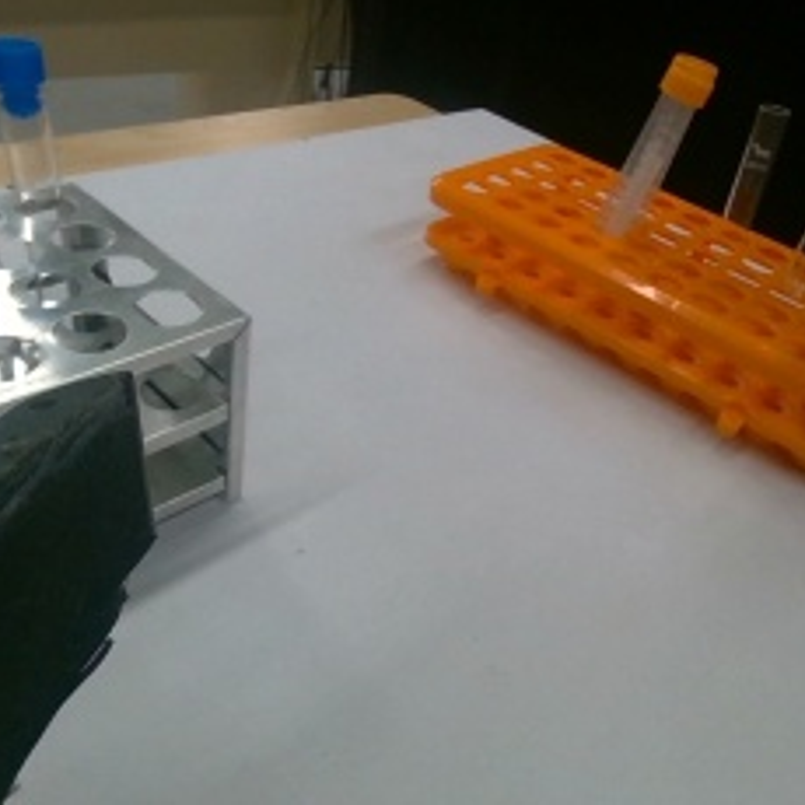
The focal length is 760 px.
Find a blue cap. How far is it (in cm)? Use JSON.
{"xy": [12, 54], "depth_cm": 21.5}
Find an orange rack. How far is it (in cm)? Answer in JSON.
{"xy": [803, 365], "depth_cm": 31.1}
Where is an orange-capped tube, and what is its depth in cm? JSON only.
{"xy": [691, 75], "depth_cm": 33.0}
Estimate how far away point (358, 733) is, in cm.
20.5
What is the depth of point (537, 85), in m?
1.355
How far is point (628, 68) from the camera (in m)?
1.216
